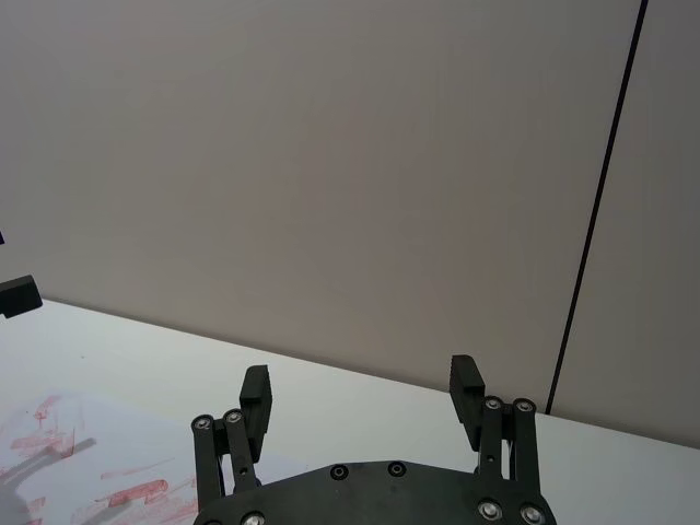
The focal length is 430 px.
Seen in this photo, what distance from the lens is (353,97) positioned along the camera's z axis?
42.5 cm

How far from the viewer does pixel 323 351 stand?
0.52 metres

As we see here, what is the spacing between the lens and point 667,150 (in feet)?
1.20

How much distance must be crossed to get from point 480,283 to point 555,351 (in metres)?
0.10

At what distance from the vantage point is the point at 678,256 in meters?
0.38

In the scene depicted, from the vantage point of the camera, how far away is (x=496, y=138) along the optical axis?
15.73 inches

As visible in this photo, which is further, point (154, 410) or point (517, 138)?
point (154, 410)

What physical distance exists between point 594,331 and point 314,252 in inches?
11.78

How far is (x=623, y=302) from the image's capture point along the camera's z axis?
1.335 ft

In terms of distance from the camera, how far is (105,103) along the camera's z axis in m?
0.51

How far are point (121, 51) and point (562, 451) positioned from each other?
0.62m

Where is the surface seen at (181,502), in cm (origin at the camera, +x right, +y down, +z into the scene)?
(-13.3, 18.7, 33.1)

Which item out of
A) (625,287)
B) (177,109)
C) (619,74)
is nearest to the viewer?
(619,74)

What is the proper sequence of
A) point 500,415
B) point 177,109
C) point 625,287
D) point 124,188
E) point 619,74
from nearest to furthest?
point 500,415
point 619,74
point 625,287
point 177,109
point 124,188

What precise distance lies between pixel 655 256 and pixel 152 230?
0.55 meters

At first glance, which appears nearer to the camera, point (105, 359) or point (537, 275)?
point (537, 275)

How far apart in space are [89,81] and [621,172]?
580 mm

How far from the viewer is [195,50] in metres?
0.46

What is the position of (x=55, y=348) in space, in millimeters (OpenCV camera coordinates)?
(-357, 103, 512)

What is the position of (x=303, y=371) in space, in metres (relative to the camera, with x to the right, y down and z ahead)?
(-0.056, 0.124, 0.491)

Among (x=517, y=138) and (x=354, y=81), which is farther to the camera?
(x=354, y=81)

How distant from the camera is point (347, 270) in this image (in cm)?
47.7

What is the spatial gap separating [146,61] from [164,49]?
0.093ft
